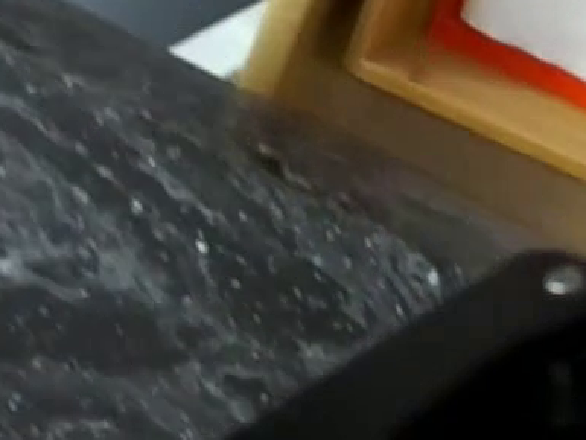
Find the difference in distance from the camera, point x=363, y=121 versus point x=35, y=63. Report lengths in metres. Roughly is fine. 0.07
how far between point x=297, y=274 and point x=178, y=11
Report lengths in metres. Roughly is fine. 0.45
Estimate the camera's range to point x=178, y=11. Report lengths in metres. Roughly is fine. 0.70
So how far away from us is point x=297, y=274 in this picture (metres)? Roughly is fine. 0.28
